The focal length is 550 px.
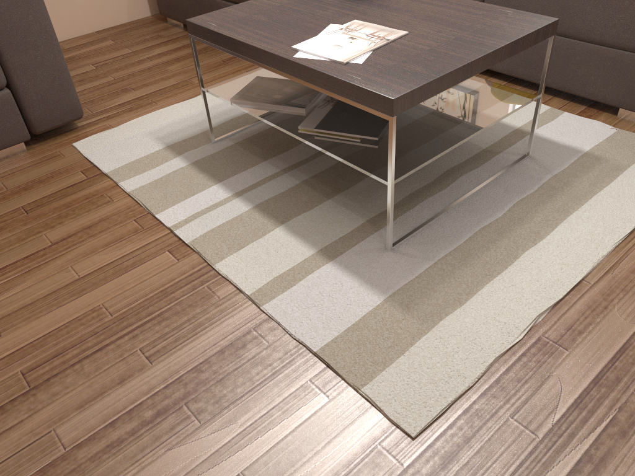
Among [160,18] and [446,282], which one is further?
[160,18]

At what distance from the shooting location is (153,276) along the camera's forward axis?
185 cm

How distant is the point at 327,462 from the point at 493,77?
7.57ft

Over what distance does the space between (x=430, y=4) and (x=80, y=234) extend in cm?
160

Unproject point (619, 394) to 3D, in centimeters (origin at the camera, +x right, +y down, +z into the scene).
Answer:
(76, 40, 139)

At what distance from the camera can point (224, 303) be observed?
1728 mm

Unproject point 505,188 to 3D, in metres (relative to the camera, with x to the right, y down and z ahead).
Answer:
(0.72, -0.19, 2.11)

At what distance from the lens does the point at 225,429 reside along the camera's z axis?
4.53 ft

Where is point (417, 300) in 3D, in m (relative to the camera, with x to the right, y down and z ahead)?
(0.30, 0.19, 1.68)

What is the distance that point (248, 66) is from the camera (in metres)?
3.25

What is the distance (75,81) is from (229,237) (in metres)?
1.91

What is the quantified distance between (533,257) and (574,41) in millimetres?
1241

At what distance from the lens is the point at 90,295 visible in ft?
5.88

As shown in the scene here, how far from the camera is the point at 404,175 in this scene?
1.74m

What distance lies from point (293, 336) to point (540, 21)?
1380mm

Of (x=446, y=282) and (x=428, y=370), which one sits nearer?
(x=428, y=370)

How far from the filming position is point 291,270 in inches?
71.3

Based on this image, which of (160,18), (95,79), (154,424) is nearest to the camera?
(154,424)

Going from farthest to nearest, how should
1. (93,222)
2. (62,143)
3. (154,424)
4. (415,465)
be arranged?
(62,143) → (93,222) → (154,424) → (415,465)

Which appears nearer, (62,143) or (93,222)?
(93,222)

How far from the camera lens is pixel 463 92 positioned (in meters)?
2.18

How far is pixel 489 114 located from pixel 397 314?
88cm

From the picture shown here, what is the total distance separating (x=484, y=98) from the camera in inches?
83.6
